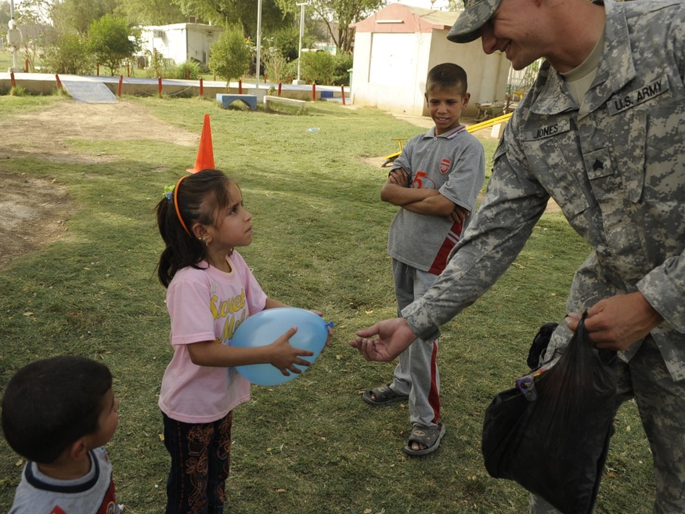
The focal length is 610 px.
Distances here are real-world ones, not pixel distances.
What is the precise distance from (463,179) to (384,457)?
1.56m

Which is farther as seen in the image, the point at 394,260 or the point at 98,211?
the point at 98,211

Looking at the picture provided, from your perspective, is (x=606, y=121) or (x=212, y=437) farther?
(x=212, y=437)

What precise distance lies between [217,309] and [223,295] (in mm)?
66

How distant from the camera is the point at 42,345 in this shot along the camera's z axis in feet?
13.7

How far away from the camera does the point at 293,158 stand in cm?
1149

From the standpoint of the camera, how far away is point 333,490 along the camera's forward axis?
3058 millimetres

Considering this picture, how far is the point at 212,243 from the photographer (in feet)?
7.75

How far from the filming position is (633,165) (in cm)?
187

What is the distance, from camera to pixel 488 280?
93.7 inches

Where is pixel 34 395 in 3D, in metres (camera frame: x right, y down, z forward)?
(-0.89, 0.40, 1.76)

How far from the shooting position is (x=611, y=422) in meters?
2.03

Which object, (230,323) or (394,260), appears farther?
(394,260)

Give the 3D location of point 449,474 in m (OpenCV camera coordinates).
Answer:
(0.57, 1.15, 3.24)

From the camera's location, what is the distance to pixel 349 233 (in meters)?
7.06

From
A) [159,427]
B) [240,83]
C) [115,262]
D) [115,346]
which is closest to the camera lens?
[159,427]

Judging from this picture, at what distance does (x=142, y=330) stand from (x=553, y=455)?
130 inches

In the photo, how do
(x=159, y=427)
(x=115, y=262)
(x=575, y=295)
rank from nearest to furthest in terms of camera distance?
1. (x=575, y=295)
2. (x=159, y=427)
3. (x=115, y=262)

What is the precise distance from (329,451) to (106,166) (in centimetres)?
785

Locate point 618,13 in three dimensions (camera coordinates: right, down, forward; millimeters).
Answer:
(854, -753, 1904)

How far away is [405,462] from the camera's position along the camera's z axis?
10.8ft

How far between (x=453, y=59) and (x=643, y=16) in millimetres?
19689

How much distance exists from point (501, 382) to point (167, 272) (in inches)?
100
